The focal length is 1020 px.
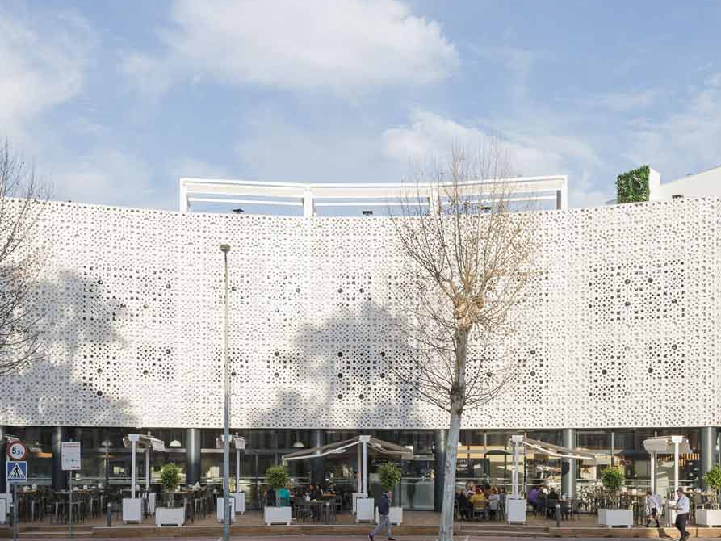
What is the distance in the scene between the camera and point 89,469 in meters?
42.5

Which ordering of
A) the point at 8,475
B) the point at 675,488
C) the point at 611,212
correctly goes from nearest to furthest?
1. the point at 8,475
2. the point at 675,488
3. the point at 611,212

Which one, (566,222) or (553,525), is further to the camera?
(566,222)

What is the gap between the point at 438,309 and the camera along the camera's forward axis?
40.8 metres

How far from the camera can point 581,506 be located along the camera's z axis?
132ft

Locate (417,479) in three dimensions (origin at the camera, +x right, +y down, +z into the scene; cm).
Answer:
(241, 889, 4335)

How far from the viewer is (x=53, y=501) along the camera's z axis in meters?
37.5

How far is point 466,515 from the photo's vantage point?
3619 cm

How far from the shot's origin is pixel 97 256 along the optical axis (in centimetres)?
4198

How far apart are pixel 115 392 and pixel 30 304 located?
4.83 meters

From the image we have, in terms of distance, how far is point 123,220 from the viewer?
42.4 m

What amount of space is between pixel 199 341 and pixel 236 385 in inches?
94.6

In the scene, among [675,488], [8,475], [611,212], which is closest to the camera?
[8,475]

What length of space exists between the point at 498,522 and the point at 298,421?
1082cm

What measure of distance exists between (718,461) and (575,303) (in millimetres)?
8356

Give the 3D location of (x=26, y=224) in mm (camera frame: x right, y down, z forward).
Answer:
(-13028, -1777, 40072)

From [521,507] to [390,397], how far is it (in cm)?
994

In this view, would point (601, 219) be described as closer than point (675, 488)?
No

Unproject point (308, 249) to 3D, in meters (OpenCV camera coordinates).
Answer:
(-2.24, -0.91, 43.72)

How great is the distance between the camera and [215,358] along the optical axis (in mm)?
42629

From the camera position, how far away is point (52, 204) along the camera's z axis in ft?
137

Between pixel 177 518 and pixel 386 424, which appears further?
pixel 386 424

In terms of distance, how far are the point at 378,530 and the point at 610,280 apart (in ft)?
55.0
